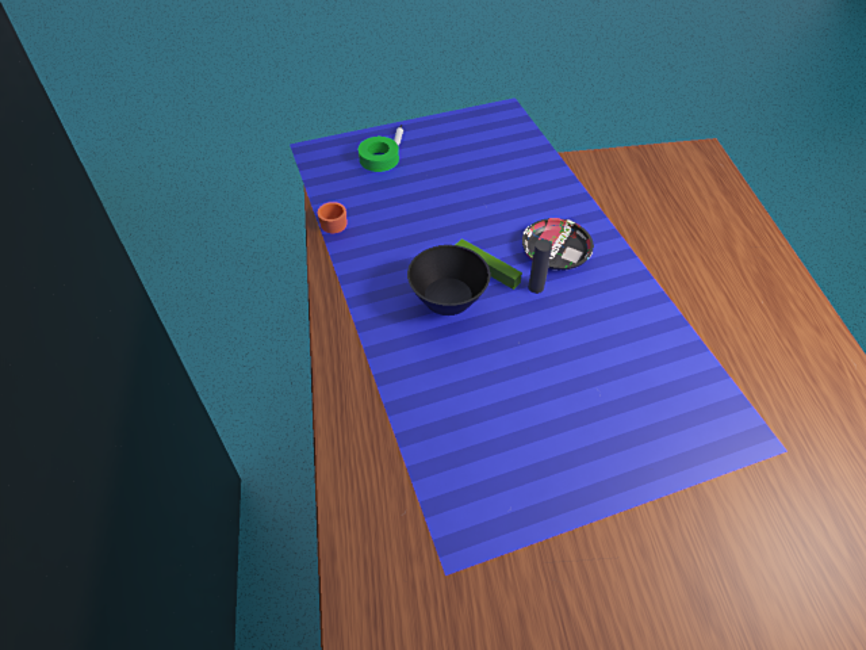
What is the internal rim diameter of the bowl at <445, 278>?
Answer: Around 3.6 inches
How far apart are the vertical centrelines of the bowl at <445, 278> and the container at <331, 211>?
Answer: Around 7.8 inches
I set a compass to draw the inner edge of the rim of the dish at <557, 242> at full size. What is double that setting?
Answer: Around 3.2 inches
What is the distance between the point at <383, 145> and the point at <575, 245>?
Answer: Around 12.7 inches
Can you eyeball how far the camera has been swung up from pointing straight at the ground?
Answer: Around 39 deg
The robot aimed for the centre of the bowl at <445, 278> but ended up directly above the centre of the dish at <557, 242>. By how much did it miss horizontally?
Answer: Around 6.3 inches
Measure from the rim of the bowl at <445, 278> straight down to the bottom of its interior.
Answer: Around 1.5 inches
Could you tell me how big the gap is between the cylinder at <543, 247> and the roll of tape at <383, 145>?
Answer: Around 11.2 inches
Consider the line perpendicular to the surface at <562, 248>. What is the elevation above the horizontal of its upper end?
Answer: Around 90 deg
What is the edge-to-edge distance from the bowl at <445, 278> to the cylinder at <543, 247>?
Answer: Around 2.0 inches
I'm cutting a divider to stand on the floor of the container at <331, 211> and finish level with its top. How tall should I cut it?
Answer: Around 0.8 inches
